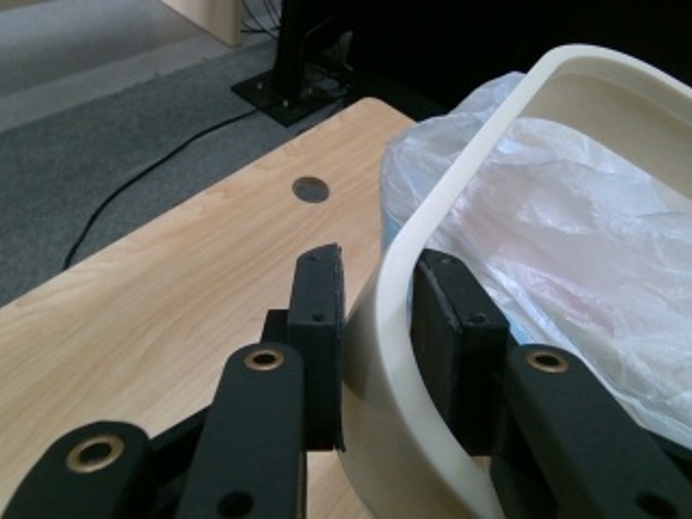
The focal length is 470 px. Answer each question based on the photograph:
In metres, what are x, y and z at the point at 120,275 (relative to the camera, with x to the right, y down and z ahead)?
(-0.233, 0.017, 0.478)

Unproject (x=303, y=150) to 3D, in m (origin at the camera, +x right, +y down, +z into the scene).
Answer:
(-0.059, -0.153, 0.658)

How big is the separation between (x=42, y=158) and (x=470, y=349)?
166.7 centimetres

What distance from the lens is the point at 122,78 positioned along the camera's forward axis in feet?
5.648

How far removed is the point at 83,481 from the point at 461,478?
0.053 m

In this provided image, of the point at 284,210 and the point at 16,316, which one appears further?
the point at 284,210

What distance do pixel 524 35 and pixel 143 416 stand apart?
1309mm

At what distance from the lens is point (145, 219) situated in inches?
53.07

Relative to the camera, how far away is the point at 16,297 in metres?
1.126

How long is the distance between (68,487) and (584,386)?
6.6 centimetres

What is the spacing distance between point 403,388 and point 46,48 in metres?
2.179

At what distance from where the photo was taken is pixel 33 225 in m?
1.256

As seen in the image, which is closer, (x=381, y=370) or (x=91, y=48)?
(x=381, y=370)

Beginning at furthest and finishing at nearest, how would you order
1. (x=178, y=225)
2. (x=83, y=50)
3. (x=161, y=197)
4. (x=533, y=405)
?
(x=83, y=50) > (x=161, y=197) > (x=178, y=225) > (x=533, y=405)

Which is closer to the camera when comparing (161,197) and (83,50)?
(161,197)

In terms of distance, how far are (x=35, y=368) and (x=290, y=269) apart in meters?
0.259

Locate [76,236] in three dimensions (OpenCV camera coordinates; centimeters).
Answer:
(-73.9, -6.2, 126.6)

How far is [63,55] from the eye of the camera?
5.707 ft

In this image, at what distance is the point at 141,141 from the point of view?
1.540 metres

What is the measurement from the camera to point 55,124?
1.512 meters

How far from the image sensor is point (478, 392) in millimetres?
79

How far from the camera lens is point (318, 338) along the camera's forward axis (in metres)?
0.078

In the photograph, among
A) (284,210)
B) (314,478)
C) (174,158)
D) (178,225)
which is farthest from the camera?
(174,158)
